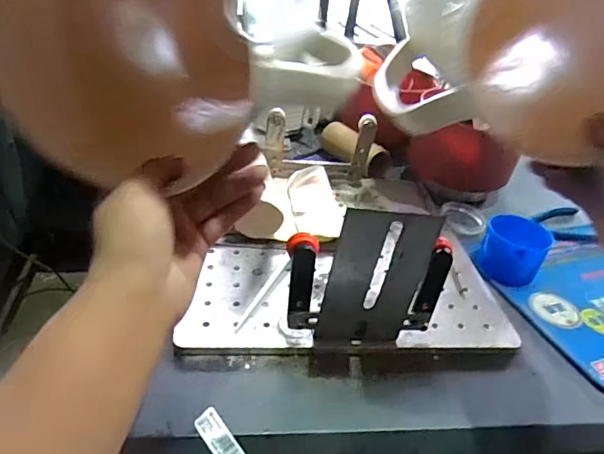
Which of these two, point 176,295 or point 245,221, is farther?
point 245,221

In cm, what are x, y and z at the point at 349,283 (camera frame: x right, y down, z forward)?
(3.6, 4.3, 37.4)

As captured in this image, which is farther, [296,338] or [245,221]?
[245,221]

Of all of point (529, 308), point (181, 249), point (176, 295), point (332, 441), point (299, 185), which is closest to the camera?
point (176, 295)

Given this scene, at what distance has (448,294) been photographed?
47.3 centimetres

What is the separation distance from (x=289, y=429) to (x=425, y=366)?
129mm

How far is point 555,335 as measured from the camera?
0.450 m

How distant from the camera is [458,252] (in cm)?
52.8

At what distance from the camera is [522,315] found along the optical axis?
0.465m

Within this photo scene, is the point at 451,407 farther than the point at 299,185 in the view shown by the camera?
No

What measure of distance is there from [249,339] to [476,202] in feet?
1.236

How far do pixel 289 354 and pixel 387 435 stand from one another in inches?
3.82

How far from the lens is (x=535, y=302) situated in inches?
19.07

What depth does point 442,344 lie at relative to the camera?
1.377 feet

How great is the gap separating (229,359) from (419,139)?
40.2 centimetres

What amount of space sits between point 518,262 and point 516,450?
18.9 centimetres

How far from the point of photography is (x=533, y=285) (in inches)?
19.94

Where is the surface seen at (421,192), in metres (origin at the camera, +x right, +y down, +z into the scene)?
(0.152, -0.043, 0.625)

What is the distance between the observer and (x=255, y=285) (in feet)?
1.483

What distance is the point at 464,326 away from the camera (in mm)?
441

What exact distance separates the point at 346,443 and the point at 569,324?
26.1cm

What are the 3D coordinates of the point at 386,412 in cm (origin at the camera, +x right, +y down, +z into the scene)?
(6.3, 13.7, 36.5)

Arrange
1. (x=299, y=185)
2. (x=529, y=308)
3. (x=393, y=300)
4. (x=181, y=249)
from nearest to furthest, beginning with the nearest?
1. (x=181, y=249)
2. (x=393, y=300)
3. (x=529, y=308)
4. (x=299, y=185)
